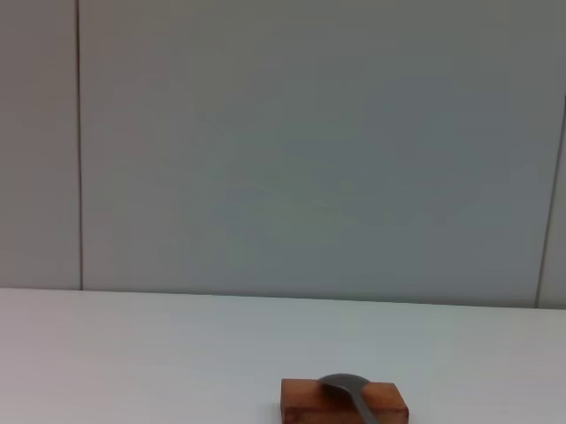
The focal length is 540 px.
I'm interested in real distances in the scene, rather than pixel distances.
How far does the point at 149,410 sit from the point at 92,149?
235 mm

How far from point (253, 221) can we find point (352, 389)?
225mm

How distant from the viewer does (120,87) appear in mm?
428

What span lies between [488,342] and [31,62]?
40.2 centimetres

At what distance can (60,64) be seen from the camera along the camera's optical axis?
421 mm

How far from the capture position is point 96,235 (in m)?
0.449

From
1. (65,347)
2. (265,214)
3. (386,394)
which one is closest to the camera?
(386,394)

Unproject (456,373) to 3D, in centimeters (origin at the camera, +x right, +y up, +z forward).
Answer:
(11.2, -10.0, 33.9)

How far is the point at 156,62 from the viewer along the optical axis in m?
0.425

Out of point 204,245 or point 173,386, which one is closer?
point 173,386

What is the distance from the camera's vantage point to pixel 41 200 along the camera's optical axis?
0.441 metres

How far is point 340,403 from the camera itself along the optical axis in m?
0.259

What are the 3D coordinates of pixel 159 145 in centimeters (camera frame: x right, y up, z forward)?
(-9.5, 5.6, 43.8)

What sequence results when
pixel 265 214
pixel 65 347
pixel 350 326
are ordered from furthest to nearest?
1. pixel 265 214
2. pixel 350 326
3. pixel 65 347

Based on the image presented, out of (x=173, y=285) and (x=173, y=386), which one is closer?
(x=173, y=386)

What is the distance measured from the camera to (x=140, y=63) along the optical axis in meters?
0.425

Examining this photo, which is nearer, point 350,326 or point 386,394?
point 386,394

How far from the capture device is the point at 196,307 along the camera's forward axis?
1.409ft

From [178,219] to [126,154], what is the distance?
67mm

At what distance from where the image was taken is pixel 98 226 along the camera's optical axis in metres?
0.448

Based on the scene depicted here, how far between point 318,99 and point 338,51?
0.040m

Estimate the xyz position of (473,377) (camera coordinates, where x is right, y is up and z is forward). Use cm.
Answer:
(12.1, -10.1, 33.5)

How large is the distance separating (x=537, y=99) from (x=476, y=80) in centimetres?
5.4
